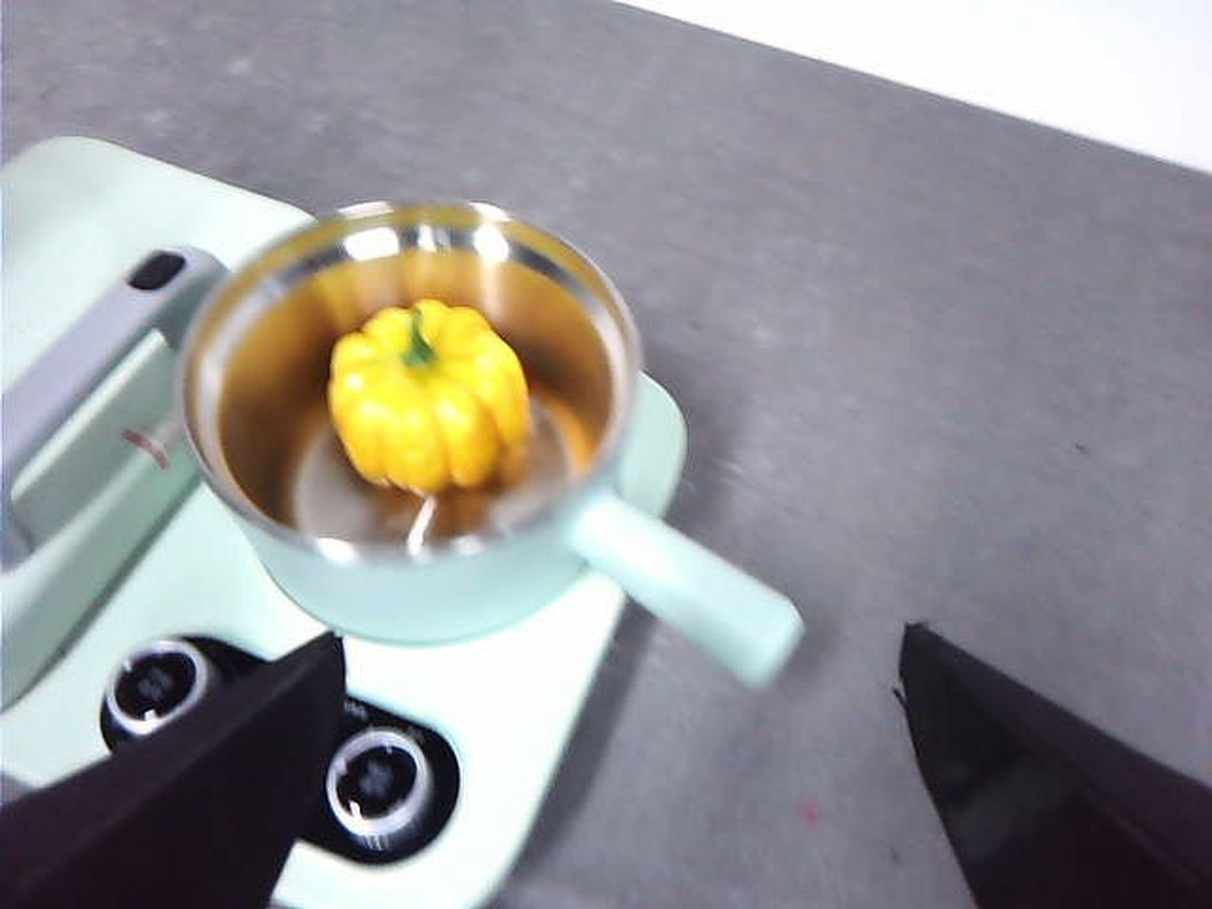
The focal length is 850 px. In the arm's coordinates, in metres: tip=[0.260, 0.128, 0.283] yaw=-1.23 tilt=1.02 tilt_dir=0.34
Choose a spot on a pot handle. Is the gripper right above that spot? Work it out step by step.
Pot handle: pixel (722, 606)
Going straight down, the gripper lands: below the image
Offset right in the image ≈ 0.034 m
Offset up in the image ≈ 0.077 m
Image right, in the arm's axes = (cos(yaw), sin(yaw)) = (cos(-1.23), sin(-1.23)) = (0.334, -0.942)
Image up, in the arm's axes = (-sin(yaw), cos(yaw)) = (0.942, 0.334)
Move = offset right × image right + offset up × image up = 0.034 × (0.334, -0.942) + 0.077 × (0.942, 0.334) = (0.084, -0.006) m
Target = tip + move = (0.260, 0.128) + (0.084, -0.006) = (0.344, 0.122) m
Distance to move = √(0.084² + (-0.006)²) = 0.084 m
Lined up (within 0.02 m)? 0.084 ≥ 0.02, so no
